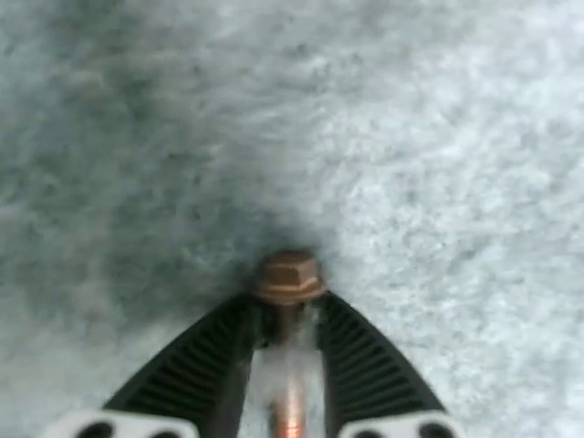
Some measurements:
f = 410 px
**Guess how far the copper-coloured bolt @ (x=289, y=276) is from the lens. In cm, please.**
11.2 centimetres.

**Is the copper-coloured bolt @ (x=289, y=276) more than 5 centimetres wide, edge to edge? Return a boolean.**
False

